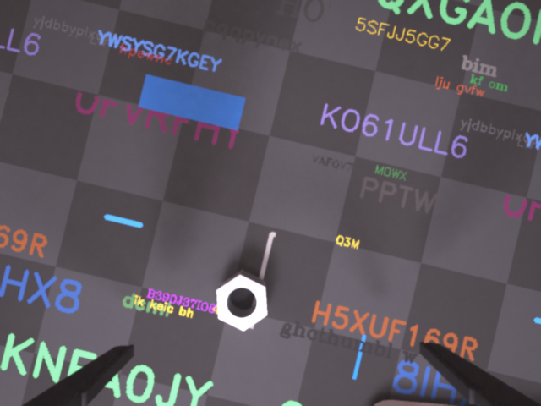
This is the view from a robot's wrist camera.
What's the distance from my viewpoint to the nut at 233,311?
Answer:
~12.6 centimetres
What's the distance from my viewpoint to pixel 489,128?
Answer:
~13.3 centimetres
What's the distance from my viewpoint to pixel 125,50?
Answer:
~13.3 centimetres
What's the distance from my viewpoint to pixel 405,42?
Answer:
~13.4 centimetres
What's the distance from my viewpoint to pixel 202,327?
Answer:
~13.2 centimetres
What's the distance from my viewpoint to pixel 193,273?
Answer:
~13.2 centimetres
